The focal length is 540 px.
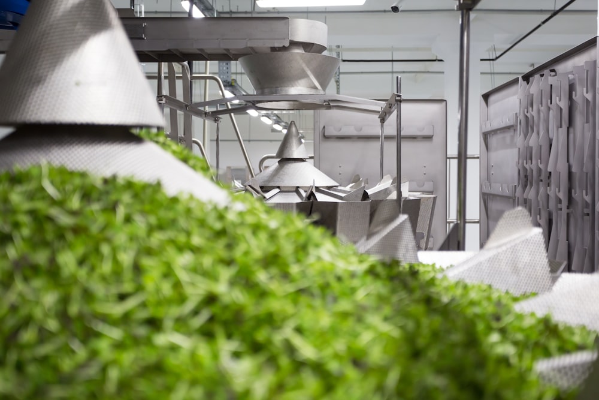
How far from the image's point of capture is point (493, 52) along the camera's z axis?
11.1m

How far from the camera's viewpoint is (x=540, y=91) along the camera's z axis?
3.70m

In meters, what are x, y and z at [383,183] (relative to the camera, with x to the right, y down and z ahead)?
(0.41, -0.08, 2.64)

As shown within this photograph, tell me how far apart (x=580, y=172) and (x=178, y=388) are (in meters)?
3.16

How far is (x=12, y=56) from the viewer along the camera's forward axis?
1080mm

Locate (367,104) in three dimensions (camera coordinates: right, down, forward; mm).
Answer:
(311, -436, 2482)

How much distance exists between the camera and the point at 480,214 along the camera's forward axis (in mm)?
5504

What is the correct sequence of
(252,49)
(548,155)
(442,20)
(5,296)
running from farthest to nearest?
(442,20), (548,155), (252,49), (5,296)

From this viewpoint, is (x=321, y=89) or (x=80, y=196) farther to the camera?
(x=321, y=89)

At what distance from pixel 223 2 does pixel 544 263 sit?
8.20 meters

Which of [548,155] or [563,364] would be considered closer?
[563,364]

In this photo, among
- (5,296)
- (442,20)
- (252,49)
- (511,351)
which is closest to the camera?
(5,296)

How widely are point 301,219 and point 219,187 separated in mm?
226

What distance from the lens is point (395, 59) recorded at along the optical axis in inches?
450

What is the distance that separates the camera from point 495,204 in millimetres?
5059

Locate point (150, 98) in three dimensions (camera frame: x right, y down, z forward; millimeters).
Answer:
(-303, -206, 1105)

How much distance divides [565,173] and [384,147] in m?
1.87

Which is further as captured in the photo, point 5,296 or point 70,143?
point 70,143

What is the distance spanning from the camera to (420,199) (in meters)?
2.19

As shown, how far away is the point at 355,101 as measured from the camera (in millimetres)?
2238

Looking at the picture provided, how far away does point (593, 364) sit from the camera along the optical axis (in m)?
0.80

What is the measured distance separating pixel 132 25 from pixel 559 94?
263 centimetres

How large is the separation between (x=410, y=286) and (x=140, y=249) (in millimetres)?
418
